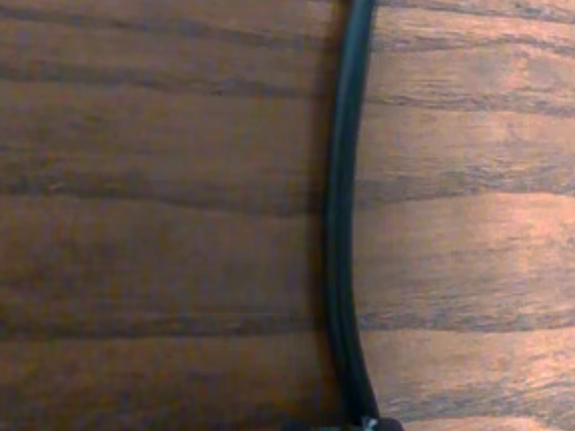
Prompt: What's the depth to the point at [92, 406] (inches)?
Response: It's roughly 3.4 in from the lens.

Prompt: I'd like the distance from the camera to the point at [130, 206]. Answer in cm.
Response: It's about 9.0 cm away.

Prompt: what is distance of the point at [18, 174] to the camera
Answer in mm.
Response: Somewhere near 85 mm.

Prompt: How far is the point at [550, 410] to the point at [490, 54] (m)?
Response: About 0.067 m.

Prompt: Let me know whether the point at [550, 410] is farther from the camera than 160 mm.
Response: nope

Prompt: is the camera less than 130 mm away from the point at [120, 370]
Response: yep

